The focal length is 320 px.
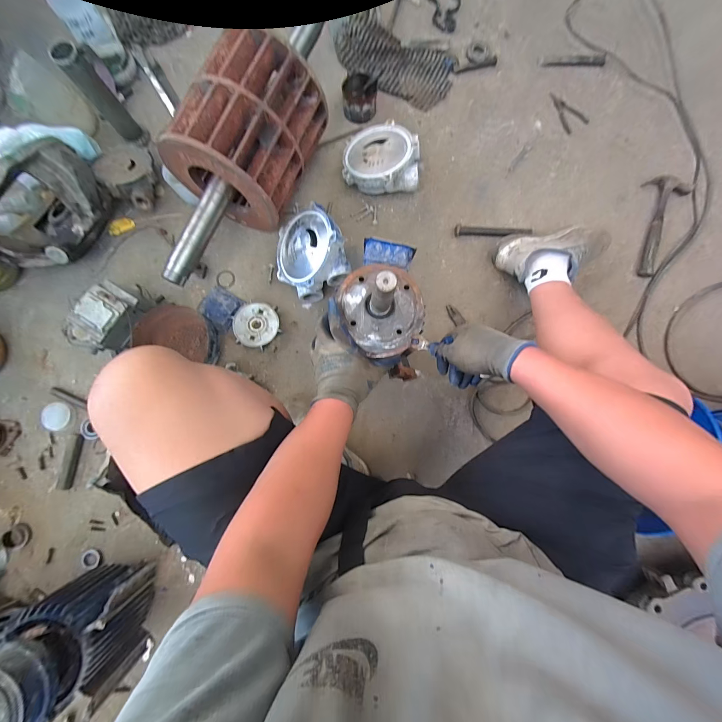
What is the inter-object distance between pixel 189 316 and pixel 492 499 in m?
0.863

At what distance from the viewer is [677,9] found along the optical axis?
3.441 ft

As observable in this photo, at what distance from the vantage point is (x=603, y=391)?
36.0 centimetres

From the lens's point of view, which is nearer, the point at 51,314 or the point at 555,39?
the point at 51,314

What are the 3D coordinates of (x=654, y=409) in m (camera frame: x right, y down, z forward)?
(0.304, 0.050, 0.330)

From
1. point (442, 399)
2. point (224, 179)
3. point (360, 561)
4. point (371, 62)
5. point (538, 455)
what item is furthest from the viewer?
point (371, 62)

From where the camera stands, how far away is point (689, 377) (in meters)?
0.892

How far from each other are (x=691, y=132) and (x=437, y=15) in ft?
2.856

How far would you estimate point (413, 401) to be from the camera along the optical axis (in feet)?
2.859

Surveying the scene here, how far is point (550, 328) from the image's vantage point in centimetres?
65.1

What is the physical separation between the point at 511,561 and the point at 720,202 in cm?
130.2

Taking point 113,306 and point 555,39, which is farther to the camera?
point 555,39

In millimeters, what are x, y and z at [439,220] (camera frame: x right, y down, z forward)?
(233, -414, 940)

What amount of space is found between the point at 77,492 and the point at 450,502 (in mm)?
993

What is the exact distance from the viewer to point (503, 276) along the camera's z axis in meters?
0.921

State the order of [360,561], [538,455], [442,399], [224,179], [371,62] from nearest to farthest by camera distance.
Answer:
[360,561]
[538,455]
[224,179]
[442,399]
[371,62]

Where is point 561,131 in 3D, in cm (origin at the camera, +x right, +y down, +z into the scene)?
(61.6, -70.8, 98.0)

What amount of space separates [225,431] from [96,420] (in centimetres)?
13.3

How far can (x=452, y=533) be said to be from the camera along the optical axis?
0.359m

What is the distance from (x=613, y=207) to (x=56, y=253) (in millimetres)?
1495

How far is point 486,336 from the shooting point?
0.471 meters

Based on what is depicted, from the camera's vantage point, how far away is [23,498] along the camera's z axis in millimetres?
881

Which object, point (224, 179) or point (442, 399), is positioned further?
point (442, 399)
